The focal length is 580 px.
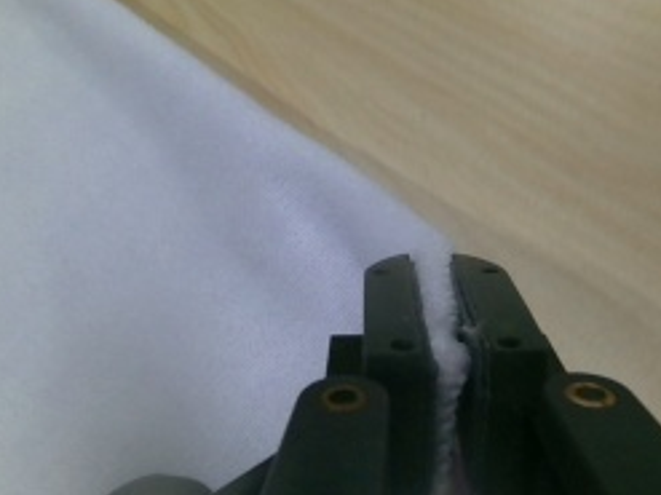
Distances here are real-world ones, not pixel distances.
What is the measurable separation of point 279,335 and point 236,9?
0.448 ft

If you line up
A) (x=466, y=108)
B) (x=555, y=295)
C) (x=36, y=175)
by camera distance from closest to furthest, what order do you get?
(x=555, y=295) < (x=466, y=108) < (x=36, y=175)

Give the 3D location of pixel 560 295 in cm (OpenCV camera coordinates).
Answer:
(5.1, 1.1, 12.5)

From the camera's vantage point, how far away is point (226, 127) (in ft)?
0.581

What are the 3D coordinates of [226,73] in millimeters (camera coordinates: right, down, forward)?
(-35, -59, 202)

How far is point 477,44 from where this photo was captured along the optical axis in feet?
0.553

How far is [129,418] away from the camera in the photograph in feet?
0.460

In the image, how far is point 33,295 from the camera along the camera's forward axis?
7.02 inches

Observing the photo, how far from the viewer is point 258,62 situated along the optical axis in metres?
0.198

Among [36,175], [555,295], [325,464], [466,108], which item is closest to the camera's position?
[325,464]

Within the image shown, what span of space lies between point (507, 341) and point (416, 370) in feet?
0.044

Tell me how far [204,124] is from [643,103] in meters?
0.123

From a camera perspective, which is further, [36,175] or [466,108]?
[36,175]

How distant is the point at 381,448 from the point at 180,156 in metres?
0.140

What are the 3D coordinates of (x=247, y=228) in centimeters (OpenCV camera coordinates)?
(-2.2, -0.5, 15.8)

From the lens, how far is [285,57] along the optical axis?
19.5 centimetres

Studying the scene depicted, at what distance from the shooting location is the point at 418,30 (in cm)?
18.0

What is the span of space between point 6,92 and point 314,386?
0.676 feet

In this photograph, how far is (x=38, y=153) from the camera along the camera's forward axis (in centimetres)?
20.6

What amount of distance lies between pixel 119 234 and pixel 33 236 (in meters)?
0.032

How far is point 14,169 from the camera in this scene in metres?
0.206

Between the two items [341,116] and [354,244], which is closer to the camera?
[354,244]

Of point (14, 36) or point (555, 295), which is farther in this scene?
point (14, 36)
